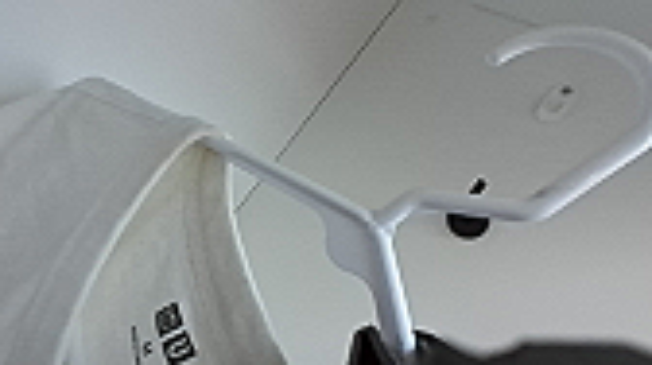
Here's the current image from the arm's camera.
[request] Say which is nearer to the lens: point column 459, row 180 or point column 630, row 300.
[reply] point column 630, row 300
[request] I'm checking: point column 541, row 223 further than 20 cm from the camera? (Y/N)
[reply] Y
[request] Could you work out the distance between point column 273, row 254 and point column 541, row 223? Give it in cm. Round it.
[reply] 31 cm
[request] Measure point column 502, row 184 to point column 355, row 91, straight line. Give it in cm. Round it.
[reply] 22 cm
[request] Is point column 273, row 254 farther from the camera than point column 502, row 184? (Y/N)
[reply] Y
